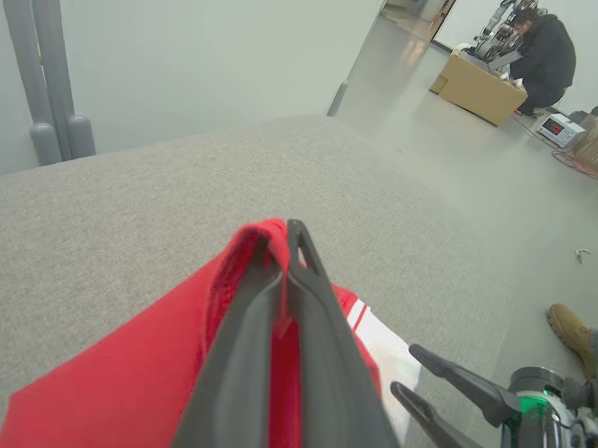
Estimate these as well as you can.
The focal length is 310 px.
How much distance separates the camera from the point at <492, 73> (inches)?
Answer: 89.2
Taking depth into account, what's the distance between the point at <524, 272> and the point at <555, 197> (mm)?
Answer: 955
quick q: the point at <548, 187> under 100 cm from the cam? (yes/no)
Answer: no
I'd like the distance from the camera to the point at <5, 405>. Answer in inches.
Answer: 6.8
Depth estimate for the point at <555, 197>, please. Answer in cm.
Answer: 182.5
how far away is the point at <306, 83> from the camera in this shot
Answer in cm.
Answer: 98.0
